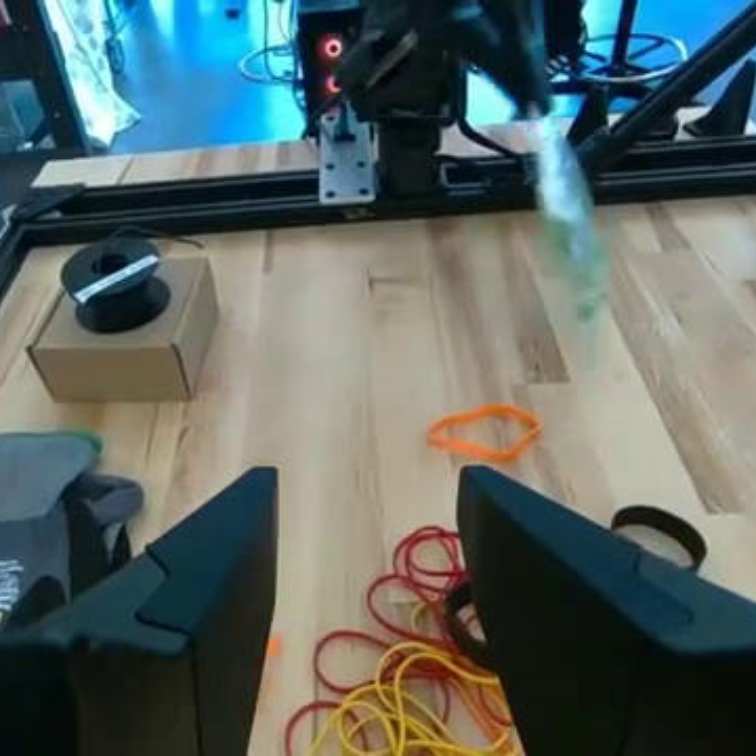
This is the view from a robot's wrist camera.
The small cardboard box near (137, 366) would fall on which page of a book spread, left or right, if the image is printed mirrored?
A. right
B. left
A. right
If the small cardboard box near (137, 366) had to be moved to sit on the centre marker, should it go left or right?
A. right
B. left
A. right
